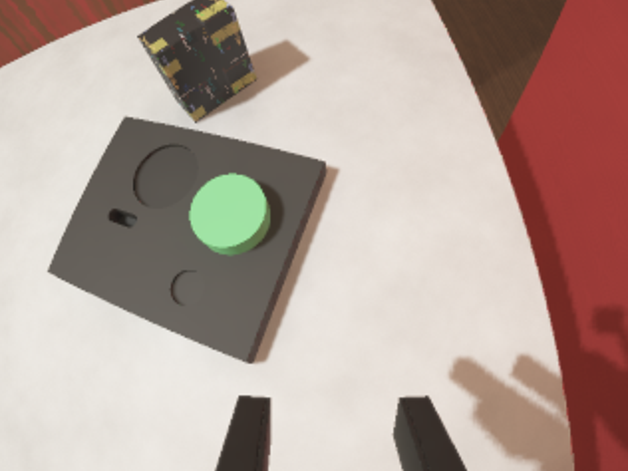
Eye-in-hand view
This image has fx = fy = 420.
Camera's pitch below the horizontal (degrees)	70
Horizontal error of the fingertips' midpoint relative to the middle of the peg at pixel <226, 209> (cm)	13.8
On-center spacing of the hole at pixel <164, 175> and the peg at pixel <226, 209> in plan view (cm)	7.0
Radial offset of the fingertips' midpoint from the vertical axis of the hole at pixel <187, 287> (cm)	12.5
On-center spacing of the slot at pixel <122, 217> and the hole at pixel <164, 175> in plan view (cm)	4.5
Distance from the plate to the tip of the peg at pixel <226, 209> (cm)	1.7
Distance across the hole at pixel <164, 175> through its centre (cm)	5.5
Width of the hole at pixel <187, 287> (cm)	2.5
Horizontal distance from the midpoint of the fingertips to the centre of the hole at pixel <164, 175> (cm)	20.4
